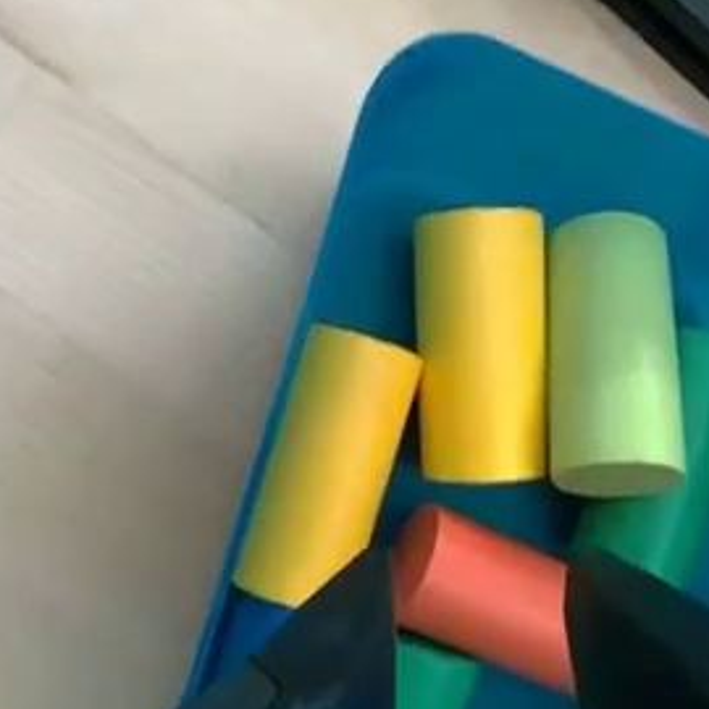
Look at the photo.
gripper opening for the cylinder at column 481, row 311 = 2.9 cm.
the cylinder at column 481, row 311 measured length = 6.1 cm.
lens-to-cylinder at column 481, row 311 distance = 19.1 cm.
